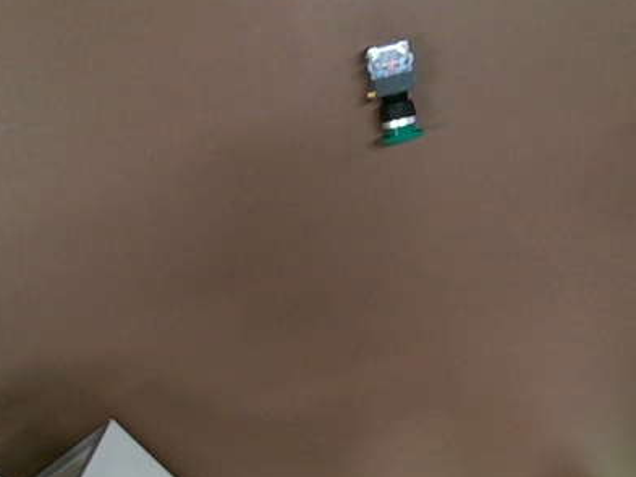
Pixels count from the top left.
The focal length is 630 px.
The spot at [499, 291] is how far from the camera in inches? 23 inches
What is the distance between the camera and the spot at [364, 340] in inches? 24 inches
distance camera the spot at [262, 96]
(in inches) 21 inches
what is distance of the spot at [410, 380] to the camera
(in inches) 24 inches
What is the depth value of the spot at [258, 230] in inches? 23 inches
